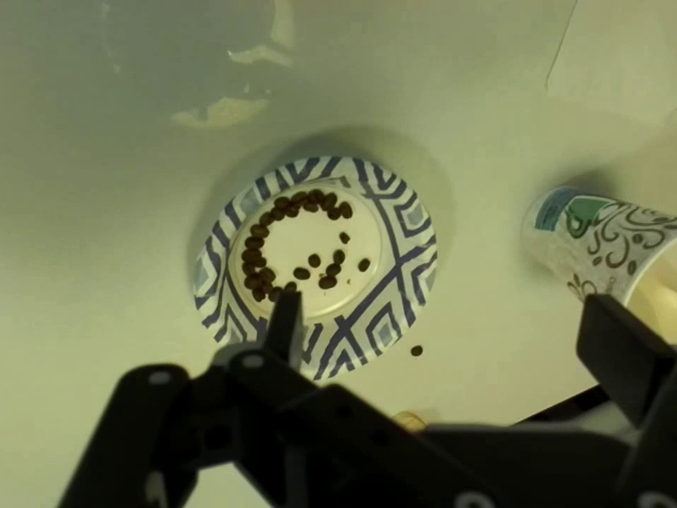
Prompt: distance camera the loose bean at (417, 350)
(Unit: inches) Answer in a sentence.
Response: In this image, the depth of the loose bean at (417, 350) is roughly 16.2in.

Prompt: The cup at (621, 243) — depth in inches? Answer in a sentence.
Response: Along the camera's viewing axis, the cup at (621, 243) is 11.9in out.

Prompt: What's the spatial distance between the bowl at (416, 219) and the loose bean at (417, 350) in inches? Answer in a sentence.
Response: Between the bowl at (416, 219) and the loose bean at (417, 350), the distance is 5.4in.

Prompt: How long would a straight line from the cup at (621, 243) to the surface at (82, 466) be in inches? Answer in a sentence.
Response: The vector from the cup at (621, 243) to the surface at (82, 466) has a length of 12.0in.

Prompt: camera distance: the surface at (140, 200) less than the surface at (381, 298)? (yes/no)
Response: yes

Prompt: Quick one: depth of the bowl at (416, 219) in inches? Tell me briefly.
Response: Measured from the camera, the bowl at (416, 219) is 12.5in away.

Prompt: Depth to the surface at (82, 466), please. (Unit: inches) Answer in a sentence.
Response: The photo places the surface at (82, 466) at a depth of 3.3in.

